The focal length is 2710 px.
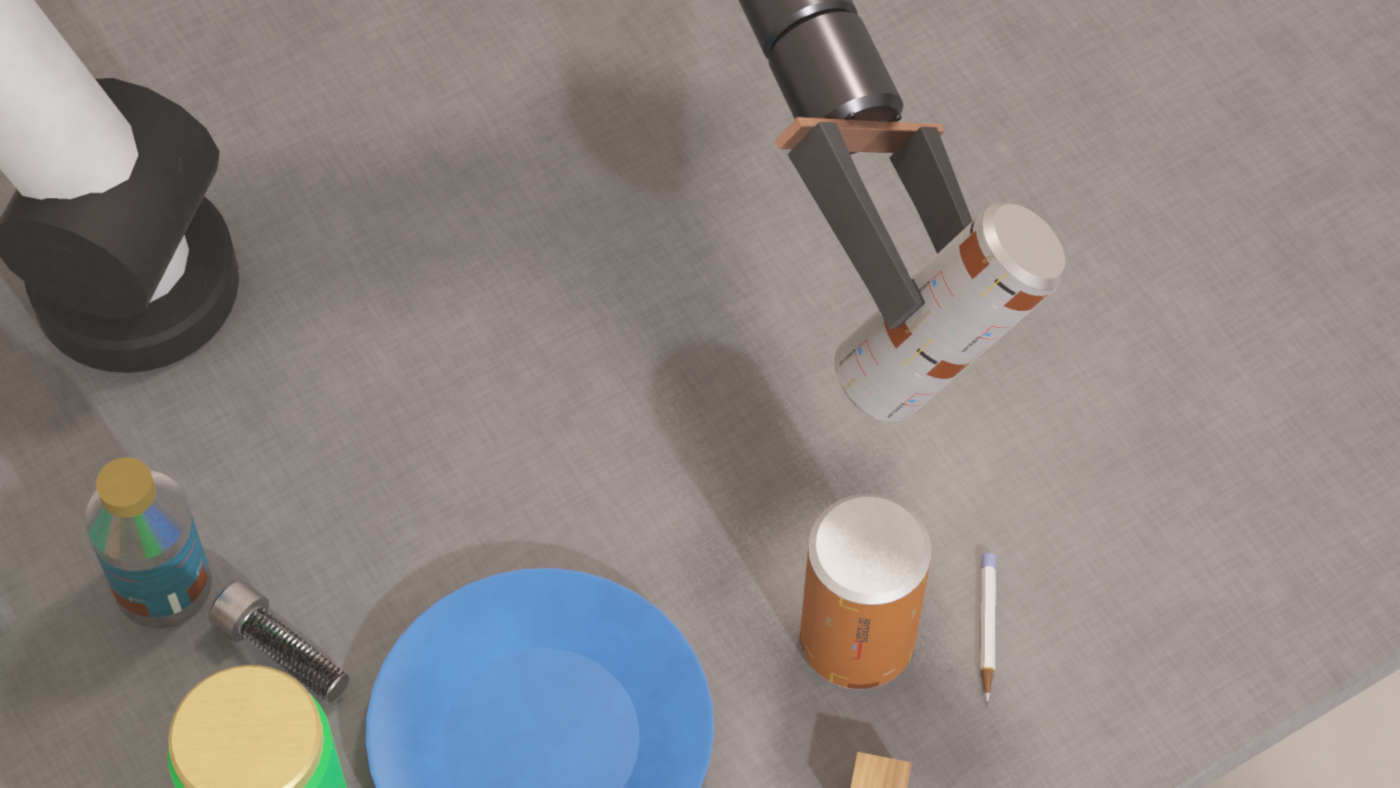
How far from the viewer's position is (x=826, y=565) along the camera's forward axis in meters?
1.442

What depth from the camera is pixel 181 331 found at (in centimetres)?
161.6

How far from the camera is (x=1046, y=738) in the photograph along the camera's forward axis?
1.525m

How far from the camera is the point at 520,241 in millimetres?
1686

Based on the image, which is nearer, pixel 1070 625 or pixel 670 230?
pixel 1070 625

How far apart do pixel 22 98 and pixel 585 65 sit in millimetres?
413

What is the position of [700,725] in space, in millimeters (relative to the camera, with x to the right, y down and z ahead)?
(0, 184, 1506)

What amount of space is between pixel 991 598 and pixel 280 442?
1.415ft

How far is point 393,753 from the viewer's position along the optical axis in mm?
1500

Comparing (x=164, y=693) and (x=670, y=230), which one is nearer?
(x=164, y=693)

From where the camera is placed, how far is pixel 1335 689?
5.056 ft

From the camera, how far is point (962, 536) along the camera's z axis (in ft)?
5.208

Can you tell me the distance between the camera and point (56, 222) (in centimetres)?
151.8

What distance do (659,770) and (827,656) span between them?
113 mm

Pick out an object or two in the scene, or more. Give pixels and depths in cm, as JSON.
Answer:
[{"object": "bolt", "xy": [274, 639], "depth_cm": 152.6}, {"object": "can", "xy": [864, 590], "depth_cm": 143.5}]

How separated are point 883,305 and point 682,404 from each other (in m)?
0.279

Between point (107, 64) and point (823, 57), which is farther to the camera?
point (107, 64)

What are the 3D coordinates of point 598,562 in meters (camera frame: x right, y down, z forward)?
(-0.059, 0.098, 1.577)
